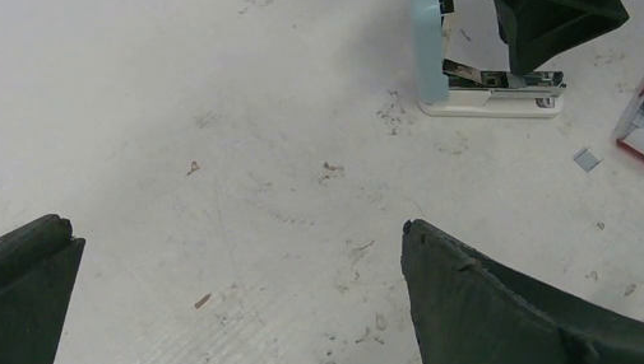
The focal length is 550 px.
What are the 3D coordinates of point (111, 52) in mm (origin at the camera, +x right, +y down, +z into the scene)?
(-163, -100, 407)

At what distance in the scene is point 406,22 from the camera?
452 millimetres

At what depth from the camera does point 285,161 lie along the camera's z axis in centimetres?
39.2

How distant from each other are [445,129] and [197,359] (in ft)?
0.780

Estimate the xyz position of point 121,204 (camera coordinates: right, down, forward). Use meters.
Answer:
(-0.137, 0.015, 0.364)

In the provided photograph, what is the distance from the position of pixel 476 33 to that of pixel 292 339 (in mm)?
280

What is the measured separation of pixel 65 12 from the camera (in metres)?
0.417

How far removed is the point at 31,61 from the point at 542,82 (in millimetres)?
381

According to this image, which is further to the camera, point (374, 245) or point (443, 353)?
point (374, 245)

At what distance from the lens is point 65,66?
39.8 cm

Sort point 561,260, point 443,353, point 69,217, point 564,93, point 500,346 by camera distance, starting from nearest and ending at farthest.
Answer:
point 500,346 → point 443,353 → point 69,217 → point 561,260 → point 564,93

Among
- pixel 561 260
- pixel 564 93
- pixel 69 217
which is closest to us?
pixel 69 217

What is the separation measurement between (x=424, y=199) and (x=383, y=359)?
0.369 ft

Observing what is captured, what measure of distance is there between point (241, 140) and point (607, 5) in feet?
0.780

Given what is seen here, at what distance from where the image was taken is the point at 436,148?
1.349 ft

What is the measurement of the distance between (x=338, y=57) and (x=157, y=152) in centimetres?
15.7

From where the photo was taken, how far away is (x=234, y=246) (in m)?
0.364

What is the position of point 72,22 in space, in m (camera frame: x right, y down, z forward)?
(-0.199, -0.127, 0.414)

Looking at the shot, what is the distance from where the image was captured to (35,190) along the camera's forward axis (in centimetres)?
35.9

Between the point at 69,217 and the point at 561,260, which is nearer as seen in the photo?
the point at 69,217

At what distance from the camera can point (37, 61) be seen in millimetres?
397

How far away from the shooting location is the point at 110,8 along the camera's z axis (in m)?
0.423

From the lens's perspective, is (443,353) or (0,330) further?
(443,353)
